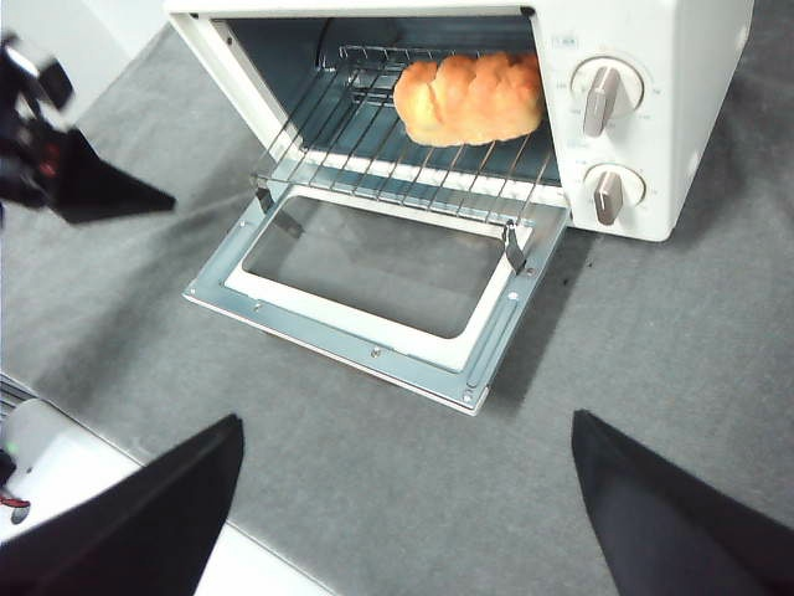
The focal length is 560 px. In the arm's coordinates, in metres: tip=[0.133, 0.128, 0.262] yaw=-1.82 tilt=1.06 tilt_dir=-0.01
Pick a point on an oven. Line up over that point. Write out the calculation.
Oven: pixel (695, 124)
Going straight down, the gripper lands: below the image
Error right in the image: about 0.123 m
Error up in the image: about 0.234 m
Image right, in the arm's axes = (cos(yaw), sin(yaw)) = (cos(-1.82), sin(-1.82)) = (-0.247, -0.969)
Image up, in the arm's axes = (-sin(yaw), cos(yaw)) = (0.969, -0.247)
Move = error right * image right + error up * image up = 0.123 * (-0.247, -0.969) + 0.234 * (0.969, -0.247) = (0.196, -0.177) m
New position = tip + move = (0.133, 0.128) + (0.196, -0.177) = (0.329, -0.049) m
Length of the move = sqrt(0.196^2 + (-0.177)^2) = 0.264 m
Lined up to begin with (within 0.02 m)? 0.264 >= 0.02, so no
